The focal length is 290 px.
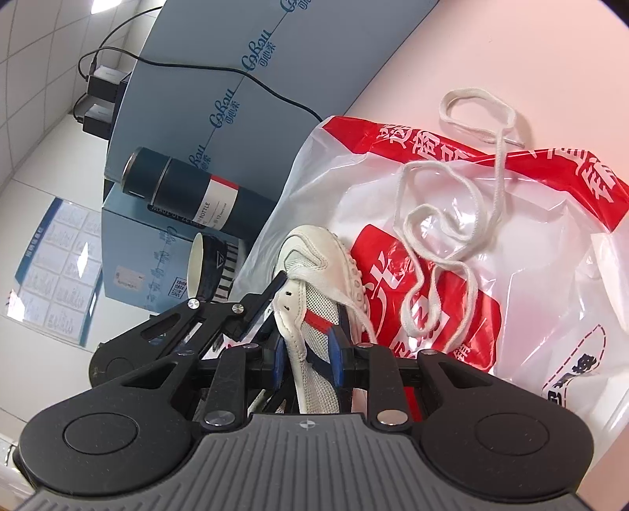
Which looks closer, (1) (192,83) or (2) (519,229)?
(2) (519,229)

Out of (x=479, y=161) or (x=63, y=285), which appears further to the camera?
(x=63, y=285)

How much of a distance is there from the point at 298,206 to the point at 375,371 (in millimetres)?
240

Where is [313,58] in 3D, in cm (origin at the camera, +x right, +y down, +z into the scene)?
(1.1, -25.0, 29.6)

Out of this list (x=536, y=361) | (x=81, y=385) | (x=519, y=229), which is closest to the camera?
(x=536, y=361)

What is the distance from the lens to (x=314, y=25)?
0.265 m

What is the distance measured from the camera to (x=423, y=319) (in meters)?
0.168

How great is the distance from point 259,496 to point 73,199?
3052 millimetres

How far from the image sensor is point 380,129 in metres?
0.249

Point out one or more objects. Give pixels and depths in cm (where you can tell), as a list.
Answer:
- blue-grey board [197,79]: 29.5 cm
- dark bottle [189,197]: 33.3 cm
- lace [433,220]
- plastic bag [550,275]: 9.9 cm

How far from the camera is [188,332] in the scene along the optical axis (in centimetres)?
16.6

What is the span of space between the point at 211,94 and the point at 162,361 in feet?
1.126

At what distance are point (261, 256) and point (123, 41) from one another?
471.7cm

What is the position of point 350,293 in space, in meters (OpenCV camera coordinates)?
(0.027, 0.018, 0.173)

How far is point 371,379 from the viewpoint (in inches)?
3.02

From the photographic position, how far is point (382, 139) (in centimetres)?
22.6

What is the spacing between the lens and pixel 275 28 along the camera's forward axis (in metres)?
0.263

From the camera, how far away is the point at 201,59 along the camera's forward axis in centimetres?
27.7
